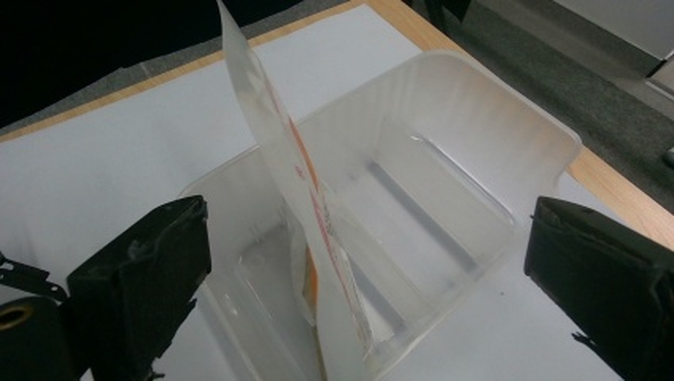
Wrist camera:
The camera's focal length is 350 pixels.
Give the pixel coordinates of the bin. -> 477,159
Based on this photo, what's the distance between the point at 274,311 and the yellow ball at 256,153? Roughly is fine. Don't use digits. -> Not in frame
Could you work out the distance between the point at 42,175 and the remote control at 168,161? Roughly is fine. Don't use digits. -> Remote control not visible
